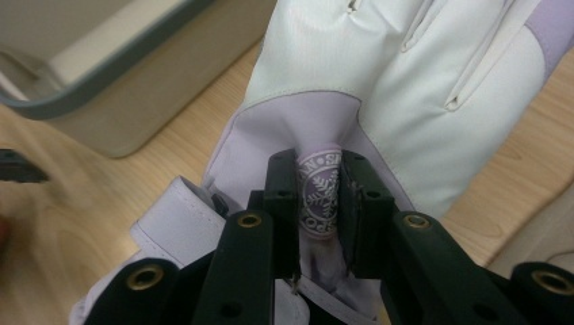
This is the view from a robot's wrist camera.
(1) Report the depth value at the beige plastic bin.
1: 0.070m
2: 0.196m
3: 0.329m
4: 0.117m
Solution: 2
